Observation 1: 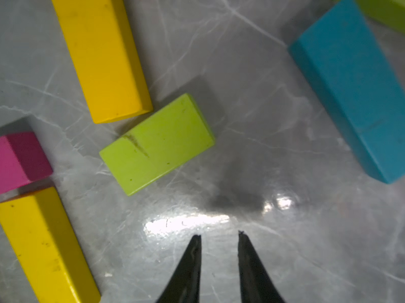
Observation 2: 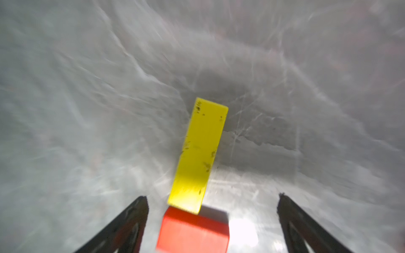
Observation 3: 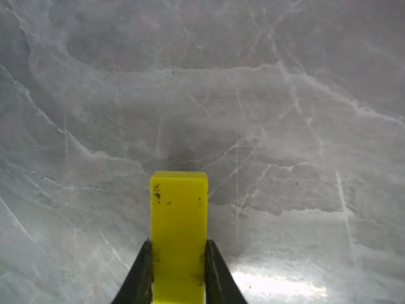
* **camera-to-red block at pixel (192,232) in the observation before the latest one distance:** 4.8 in
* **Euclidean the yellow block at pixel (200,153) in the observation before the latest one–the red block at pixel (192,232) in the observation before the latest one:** 2.5 in
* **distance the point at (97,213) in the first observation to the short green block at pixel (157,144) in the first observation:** 2.9 in
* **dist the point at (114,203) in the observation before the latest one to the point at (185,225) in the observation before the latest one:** 3.0 in
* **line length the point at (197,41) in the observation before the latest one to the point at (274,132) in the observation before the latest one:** 4.3 in
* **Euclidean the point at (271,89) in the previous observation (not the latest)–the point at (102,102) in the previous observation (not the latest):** 6.5 in
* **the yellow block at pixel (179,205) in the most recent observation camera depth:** 3.3 in
